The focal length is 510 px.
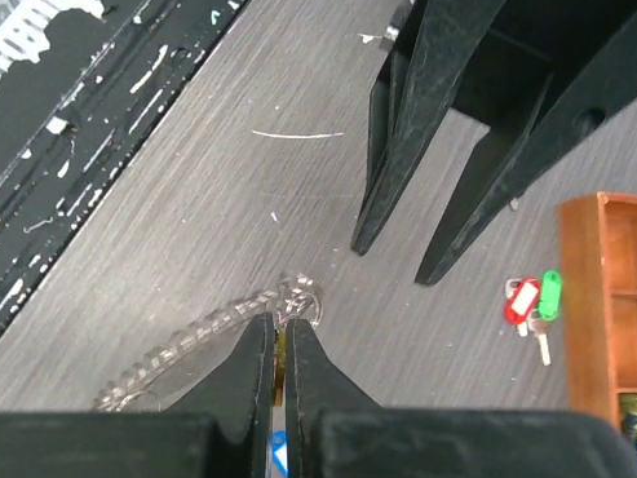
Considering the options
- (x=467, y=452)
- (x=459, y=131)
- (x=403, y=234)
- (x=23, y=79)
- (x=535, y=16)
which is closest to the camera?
(x=467, y=452)

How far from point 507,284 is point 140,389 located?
1.086 ft

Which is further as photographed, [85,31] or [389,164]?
[85,31]

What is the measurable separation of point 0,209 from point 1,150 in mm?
43

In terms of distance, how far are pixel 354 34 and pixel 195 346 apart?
30.7 centimetres

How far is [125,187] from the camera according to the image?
378 millimetres

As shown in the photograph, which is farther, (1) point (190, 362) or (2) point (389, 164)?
(1) point (190, 362)

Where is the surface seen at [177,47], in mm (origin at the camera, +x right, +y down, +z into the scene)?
(-114, -154, 411)

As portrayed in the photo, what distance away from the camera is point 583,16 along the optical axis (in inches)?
6.40

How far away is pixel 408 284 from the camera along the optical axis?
1.448 ft

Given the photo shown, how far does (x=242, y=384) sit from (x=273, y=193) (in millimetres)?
331

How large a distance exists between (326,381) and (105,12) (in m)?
0.396

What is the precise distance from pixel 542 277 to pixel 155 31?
1.326 feet

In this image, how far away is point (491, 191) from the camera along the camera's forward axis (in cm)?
18.0

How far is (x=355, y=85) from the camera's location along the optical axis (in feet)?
1.506

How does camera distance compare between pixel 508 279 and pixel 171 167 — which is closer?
pixel 171 167

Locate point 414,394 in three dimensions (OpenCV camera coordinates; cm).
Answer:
(8.0, 13.1, 42.5)

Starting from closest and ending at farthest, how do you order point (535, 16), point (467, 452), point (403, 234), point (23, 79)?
1. point (467, 452)
2. point (535, 16)
3. point (23, 79)
4. point (403, 234)

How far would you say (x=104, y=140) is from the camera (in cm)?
37.8

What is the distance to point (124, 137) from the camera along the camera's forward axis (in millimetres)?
384

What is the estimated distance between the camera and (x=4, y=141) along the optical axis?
13.90 inches

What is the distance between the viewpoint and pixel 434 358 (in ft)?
1.436

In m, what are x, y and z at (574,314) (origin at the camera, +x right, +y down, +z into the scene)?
(0.235, 0.070, 0.476)
